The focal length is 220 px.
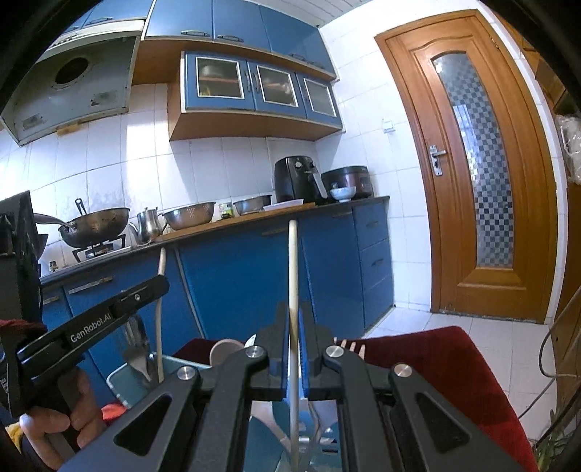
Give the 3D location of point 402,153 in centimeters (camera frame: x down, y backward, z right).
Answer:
(-61.6, -116.9, 69.6)

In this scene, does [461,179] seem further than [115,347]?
Yes

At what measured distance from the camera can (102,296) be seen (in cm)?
43.5

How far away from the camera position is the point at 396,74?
0.964m

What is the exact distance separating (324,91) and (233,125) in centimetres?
76.4

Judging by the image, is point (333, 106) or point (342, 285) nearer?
point (342, 285)

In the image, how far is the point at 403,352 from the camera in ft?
0.955

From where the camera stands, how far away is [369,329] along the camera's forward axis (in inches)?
50.30

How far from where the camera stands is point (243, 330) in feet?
2.383

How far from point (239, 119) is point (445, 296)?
1604 millimetres

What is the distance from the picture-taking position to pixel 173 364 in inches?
6.18

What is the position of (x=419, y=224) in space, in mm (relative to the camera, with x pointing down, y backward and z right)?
(-172, -1225, 799)

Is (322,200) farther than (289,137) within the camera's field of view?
No

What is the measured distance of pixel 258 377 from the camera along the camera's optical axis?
7.0cm

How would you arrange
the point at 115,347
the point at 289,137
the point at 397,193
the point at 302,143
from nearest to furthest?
1. the point at 115,347
2. the point at 397,193
3. the point at 289,137
4. the point at 302,143

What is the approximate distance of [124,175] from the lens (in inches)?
32.68

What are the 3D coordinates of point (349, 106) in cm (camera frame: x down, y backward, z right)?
(-104.6, -132.2, 41.6)

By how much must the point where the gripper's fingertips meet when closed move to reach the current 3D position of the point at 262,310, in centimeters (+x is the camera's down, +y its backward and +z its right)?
(17.4, -64.6, -10.5)

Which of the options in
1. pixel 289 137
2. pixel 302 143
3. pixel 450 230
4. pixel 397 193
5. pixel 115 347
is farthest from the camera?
pixel 302 143

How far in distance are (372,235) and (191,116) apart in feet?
3.764

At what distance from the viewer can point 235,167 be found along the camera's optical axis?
1.233 metres

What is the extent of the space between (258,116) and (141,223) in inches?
30.82

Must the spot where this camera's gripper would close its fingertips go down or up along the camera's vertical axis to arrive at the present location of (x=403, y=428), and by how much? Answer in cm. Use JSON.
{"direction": "down", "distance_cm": 1.7}

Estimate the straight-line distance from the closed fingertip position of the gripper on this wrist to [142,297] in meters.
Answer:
0.121

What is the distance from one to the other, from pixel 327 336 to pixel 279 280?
73.5cm

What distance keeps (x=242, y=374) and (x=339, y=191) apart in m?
1.156

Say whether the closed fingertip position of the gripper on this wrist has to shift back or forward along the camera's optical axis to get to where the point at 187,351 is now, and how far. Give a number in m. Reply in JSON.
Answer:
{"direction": "forward", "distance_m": 0.285}
